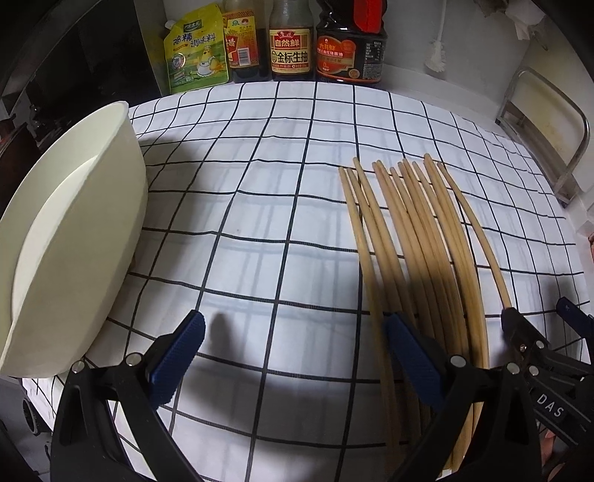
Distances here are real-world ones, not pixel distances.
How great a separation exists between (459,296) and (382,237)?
0.07 meters

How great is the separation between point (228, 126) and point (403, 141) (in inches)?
7.53

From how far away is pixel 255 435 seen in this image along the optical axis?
0.289ft

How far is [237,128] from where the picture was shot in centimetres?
21.7

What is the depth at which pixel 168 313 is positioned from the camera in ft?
0.40

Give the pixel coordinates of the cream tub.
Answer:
(74,230)

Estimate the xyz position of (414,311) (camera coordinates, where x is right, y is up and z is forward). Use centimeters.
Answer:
(7.1, -3.8, 12.0)

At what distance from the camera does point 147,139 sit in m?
0.23

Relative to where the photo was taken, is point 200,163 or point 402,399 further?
point 200,163

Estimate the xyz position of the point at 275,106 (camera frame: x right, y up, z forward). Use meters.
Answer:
(-0.025, 0.169, 0.231)

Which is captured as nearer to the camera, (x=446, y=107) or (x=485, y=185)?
(x=485, y=185)

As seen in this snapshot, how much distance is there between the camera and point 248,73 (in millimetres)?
275

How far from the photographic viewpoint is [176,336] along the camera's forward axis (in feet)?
0.27

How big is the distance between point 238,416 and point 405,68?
19.45 inches

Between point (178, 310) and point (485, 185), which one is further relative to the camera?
point (485, 185)

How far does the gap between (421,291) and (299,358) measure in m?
0.08

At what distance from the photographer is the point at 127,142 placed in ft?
0.36

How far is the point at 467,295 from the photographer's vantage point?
11.9cm
